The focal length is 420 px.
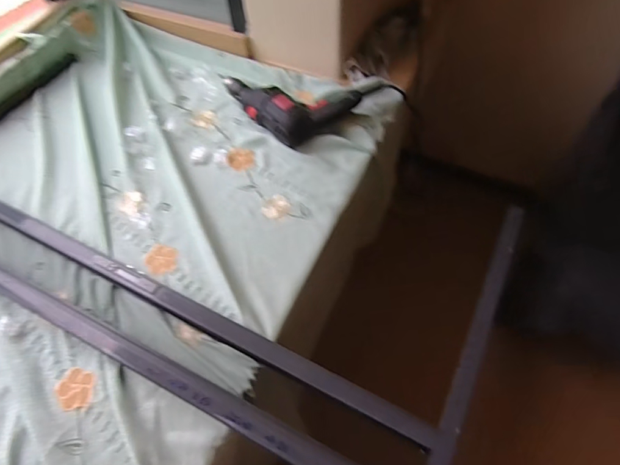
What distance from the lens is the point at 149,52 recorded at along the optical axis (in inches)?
41.45

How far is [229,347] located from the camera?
0.666 m

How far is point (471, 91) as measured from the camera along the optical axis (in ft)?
6.401

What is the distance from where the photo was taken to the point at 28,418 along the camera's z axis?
0.617m

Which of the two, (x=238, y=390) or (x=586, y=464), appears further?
(x=586, y=464)

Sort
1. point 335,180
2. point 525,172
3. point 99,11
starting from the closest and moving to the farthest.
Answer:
1. point 335,180
2. point 99,11
3. point 525,172

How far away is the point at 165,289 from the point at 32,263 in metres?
0.277

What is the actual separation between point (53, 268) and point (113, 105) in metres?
0.416

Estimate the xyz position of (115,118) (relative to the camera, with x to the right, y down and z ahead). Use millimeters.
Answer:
(-446, -261, 952)

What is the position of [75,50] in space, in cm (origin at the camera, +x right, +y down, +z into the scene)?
(-61.4, -47.6, 109.0)

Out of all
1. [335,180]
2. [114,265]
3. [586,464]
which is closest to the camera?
[114,265]

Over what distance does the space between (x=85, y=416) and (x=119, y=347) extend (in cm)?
10.6

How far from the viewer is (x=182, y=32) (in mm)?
1067

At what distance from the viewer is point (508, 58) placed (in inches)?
71.49

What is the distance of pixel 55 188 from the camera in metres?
0.863

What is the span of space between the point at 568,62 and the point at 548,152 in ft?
1.186

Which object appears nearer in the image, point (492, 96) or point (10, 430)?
point (10, 430)

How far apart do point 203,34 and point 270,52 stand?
18.5cm

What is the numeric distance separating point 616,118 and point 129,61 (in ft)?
4.754

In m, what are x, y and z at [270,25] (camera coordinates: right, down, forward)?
(-0.093, -0.483, 0.972)

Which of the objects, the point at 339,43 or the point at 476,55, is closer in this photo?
the point at 339,43

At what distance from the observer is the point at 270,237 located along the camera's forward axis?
78.4cm

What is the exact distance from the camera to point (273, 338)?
67.3cm
